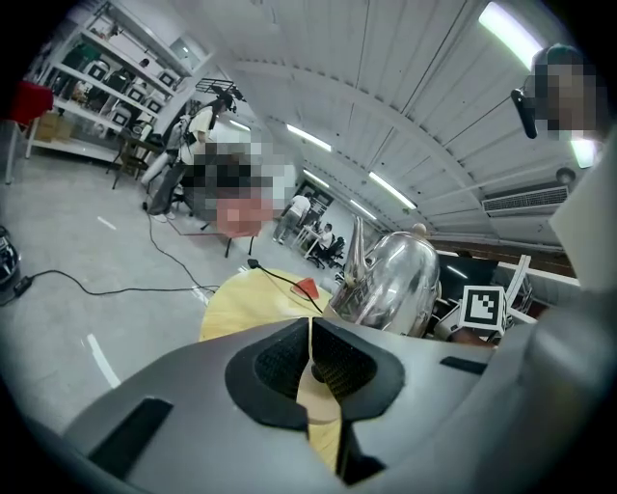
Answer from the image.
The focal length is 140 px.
Which is closest to the camera between the point at (421, 179) and the point at (309, 298)?
A) the point at (309, 298)
B) the point at (421, 179)
Answer: A) the point at (309, 298)
Which is closest to the camera between the point at (409, 168) and the point at (376, 189)?
A) the point at (376, 189)
B) the point at (409, 168)
Answer: B) the point at (409, 168)
Which is closest to the camera between the point at (187, 317) and the point at (434, 213)?
A) the point at (187, 317)
B) the point at (434, 213)
Answer: A) the point at (187, 317)
